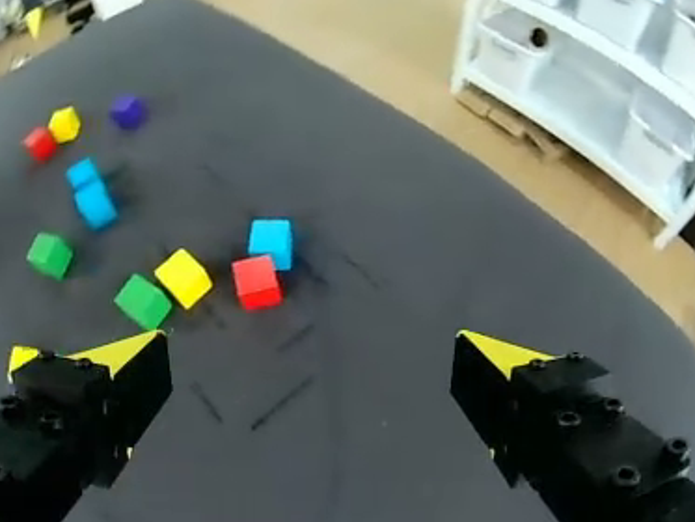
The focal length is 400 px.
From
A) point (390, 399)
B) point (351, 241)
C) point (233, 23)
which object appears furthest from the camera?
point (233, 23)

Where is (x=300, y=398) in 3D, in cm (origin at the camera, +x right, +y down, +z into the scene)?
(-3.2, 9.9, 27.0)

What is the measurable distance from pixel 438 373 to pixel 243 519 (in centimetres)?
17.5

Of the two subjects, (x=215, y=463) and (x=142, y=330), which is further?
(x=142, y=330)

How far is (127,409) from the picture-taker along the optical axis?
0.082 m

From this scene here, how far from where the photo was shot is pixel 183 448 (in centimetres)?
24.4

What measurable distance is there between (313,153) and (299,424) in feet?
0.861

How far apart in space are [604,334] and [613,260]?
1115mm

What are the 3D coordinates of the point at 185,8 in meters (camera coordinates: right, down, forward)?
(-0.315, -0.482, 0.602)

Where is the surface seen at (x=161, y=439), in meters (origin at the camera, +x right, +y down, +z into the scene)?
(-0.132, 0.136, 0.246)

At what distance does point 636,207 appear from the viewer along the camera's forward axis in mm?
1273

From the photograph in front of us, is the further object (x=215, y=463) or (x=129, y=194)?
(x=129, y=194)

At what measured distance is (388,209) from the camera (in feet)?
1.174

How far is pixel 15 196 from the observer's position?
0.357 m

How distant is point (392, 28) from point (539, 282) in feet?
6.694

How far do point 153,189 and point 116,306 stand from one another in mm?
135

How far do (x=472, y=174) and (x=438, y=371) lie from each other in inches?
8.15

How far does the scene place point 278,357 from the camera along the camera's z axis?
0.286m

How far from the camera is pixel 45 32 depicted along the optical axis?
85.52 inches

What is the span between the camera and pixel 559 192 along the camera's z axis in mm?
1299

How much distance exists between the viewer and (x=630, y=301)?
30.5 centimetres

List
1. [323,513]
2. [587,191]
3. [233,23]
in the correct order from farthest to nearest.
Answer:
1. [587,191]
2. [233,23]
3. [323,513]
